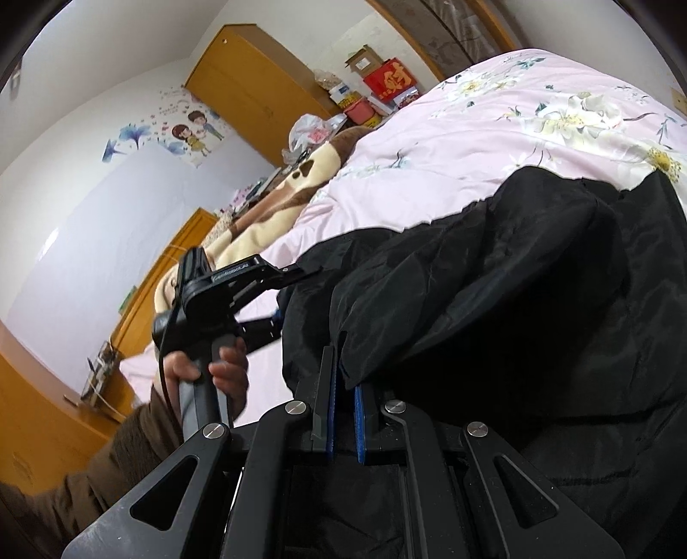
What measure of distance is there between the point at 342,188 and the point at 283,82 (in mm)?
1760

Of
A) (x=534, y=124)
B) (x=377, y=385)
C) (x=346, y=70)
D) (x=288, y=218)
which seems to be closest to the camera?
(x=377, y=385)

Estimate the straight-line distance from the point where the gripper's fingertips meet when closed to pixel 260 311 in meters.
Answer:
0.574

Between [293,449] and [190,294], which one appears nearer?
[293,449]

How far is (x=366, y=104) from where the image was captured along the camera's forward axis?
6.312ft

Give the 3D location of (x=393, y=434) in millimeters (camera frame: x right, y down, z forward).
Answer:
(15, 44, 70)

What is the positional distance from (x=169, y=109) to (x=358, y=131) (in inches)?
75.47

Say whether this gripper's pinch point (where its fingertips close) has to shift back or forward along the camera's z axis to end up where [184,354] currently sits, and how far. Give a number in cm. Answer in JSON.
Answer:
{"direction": "forward", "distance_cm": 6.3}

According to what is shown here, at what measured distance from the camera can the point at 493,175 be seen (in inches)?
12.92

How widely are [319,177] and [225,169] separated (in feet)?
4.677

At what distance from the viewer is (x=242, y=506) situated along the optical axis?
0.040 metres

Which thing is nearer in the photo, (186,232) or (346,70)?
(186,232)

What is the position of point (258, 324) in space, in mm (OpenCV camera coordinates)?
(-92, 39, 280)

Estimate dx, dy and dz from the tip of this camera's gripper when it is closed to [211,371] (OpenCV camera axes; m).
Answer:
(-0.106, 0.030, 0.059)

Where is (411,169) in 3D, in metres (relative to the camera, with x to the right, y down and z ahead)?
(0.151, -0.259, 0.523)

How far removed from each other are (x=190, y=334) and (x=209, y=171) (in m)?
2.066

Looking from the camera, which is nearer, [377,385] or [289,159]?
[377,385]

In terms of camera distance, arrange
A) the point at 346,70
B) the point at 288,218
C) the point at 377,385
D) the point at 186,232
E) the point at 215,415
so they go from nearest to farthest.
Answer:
the point at 377,385 → the point at 215,415 → the point at 288,218 → the point at 186,232 → the point at 346,70

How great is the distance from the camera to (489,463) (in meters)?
0.050

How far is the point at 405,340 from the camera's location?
0.310ft

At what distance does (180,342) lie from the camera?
0.191 m

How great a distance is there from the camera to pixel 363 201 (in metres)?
0.585

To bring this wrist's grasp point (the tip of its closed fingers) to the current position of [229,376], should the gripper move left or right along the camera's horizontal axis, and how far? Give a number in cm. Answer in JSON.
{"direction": "left", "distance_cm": 9.3}

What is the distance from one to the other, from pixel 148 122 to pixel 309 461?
8.063 feet

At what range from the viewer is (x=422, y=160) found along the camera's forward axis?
511 mm

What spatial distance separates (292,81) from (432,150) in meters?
1.861

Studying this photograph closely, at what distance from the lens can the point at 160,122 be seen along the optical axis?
1.472m
